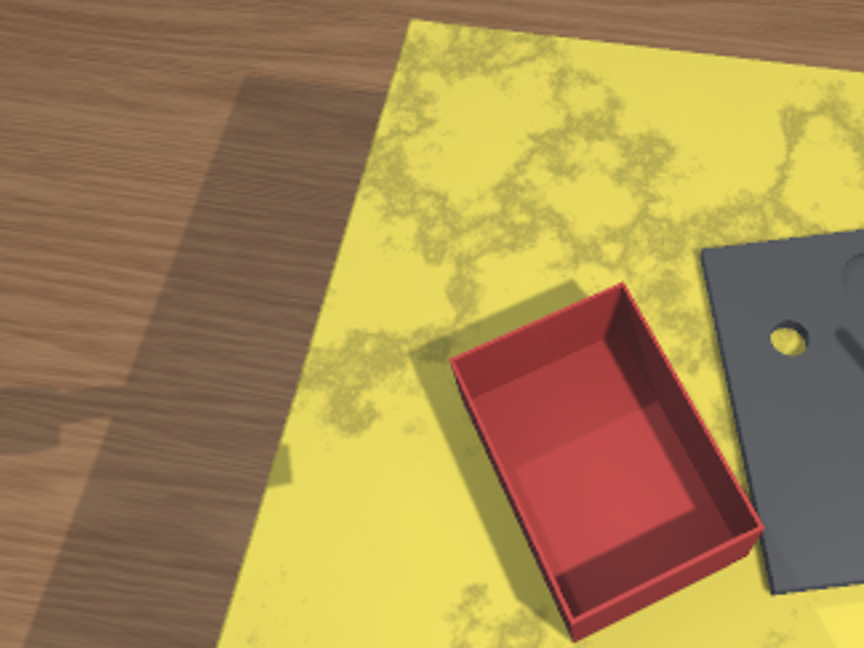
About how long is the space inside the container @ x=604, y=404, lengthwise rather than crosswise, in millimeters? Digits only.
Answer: 120
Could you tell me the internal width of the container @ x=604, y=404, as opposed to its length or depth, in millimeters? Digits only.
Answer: 83
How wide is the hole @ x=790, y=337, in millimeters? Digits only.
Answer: 19
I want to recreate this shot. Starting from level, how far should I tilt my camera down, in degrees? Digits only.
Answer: 65
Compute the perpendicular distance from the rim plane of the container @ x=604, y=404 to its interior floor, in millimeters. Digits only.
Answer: 52
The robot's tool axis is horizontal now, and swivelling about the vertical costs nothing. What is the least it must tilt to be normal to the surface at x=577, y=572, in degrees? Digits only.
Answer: 90
